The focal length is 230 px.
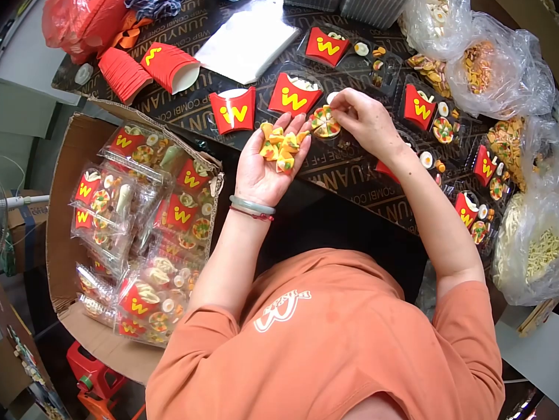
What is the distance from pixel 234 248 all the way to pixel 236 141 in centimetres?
18.8

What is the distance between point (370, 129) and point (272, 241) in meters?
0.376

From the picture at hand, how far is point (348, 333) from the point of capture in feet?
0.637

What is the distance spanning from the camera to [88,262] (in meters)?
0.583

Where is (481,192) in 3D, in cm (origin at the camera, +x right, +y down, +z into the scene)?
(47.9, -4.9, 38.0)

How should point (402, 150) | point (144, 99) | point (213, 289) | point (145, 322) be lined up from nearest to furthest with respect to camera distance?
point (402, 150) → point (213, 289) → point (144, 99) → point (145, 322)

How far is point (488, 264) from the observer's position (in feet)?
1.323

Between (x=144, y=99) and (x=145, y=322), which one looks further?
(x=145, y=322)

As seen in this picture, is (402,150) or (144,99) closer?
(402,150)

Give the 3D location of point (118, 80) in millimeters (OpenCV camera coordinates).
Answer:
(-350, -281, 337)

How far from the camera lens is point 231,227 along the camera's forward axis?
1.016 feet

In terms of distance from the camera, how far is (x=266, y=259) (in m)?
0.574

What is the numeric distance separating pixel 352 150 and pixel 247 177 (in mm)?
196

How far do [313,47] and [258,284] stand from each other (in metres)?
0.451

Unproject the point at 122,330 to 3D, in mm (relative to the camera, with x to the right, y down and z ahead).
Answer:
(-450, 327, 457)

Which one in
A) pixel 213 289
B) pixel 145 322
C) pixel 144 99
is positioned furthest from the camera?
pixel 145 322

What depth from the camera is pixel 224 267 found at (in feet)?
1.010

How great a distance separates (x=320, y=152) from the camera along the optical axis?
1.242 ft

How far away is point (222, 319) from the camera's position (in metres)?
0.274

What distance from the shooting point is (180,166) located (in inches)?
21.45

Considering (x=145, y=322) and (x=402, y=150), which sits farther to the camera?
(x=145, y=322)

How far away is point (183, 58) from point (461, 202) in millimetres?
628

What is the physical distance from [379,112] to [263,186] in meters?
0.194
